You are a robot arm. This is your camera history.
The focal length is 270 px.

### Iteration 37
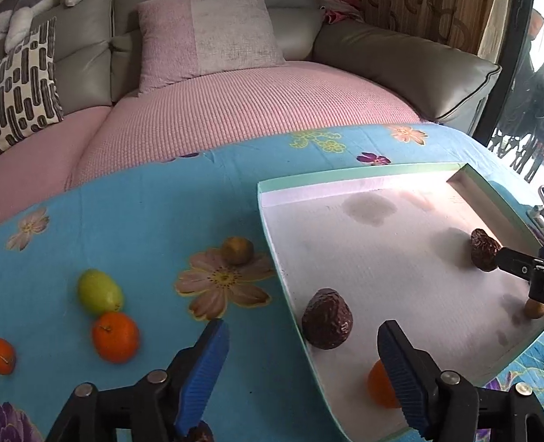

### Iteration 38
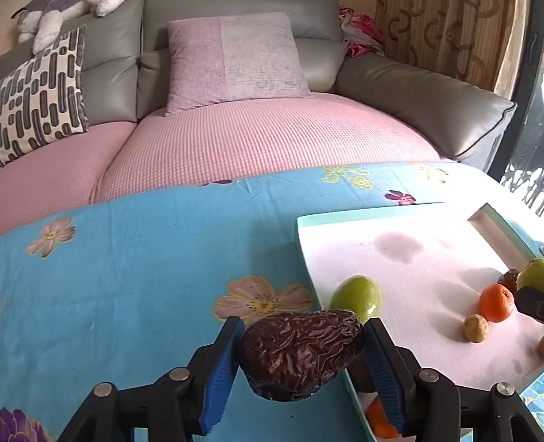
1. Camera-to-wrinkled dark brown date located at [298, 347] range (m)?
about 0.095 meters
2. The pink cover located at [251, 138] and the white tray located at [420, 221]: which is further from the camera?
the pink cover
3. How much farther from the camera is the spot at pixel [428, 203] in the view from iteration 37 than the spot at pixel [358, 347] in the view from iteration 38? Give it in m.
0.179 meters
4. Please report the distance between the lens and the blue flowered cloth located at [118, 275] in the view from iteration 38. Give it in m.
about 0.245 meters
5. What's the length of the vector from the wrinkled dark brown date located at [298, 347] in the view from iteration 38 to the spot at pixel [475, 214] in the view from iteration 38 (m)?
about 0.364 meters
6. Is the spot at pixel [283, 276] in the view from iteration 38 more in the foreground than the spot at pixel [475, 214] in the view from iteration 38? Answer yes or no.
yes
